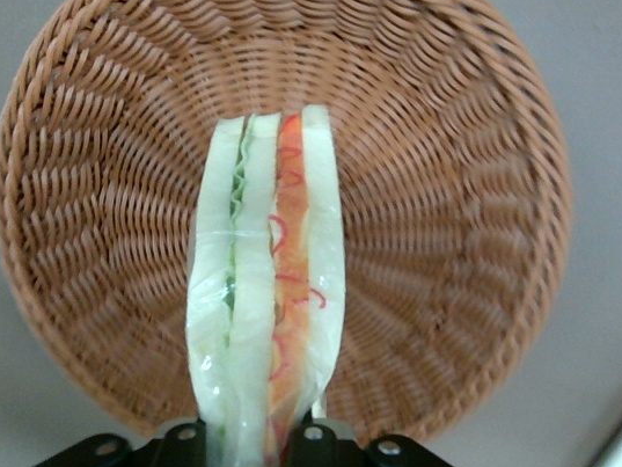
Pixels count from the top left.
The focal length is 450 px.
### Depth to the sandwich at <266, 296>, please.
around 0.128 m

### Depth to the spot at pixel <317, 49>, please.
around 0.243 m

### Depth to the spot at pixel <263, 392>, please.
around 0.120 m

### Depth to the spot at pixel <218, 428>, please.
around 0.122 m

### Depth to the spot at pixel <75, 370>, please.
around 0.252 m

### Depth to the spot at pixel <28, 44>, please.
around 0.256 m

